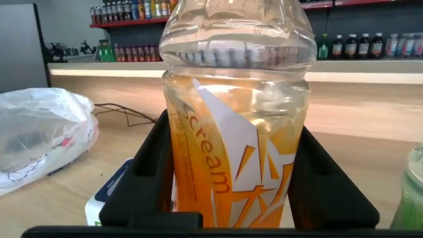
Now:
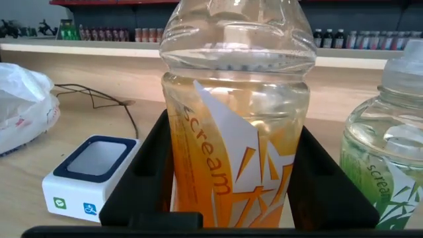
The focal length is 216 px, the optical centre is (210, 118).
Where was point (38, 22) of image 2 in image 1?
[79, 43]
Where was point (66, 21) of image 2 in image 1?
[103, 41]
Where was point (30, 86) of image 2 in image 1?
[73, 108]
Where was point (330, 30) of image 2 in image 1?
[366, 35]
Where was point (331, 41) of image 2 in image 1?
[368, 47]
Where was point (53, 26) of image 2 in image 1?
[92, 45]
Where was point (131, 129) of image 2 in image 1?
hidden
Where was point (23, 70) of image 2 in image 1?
[68, 93]
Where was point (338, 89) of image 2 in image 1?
[381, 105]
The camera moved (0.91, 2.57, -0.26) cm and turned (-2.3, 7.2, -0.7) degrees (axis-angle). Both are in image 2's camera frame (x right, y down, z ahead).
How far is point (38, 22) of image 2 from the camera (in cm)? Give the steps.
In image 1: (79, 43)
Lens distortion: small
Without the rotation = (79, 43) rotated by (2.3, -7.2, 0.7) degrees = (37, 24)
Shift in y = 24 - 22 = 2 px, too small to triangulate
Estimated depth: about 321.4 cm
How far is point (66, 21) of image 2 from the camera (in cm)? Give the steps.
In image 1: (103, 41)
Lens distortion: small
Without the rotation = (103, 41) rotated by (2.3, -7.2, 0.7) degrees = (66, 23)
Shift in y = 23 - 21 = 2 px, too small to triangulate
Estimated depth: about 202.4 cm
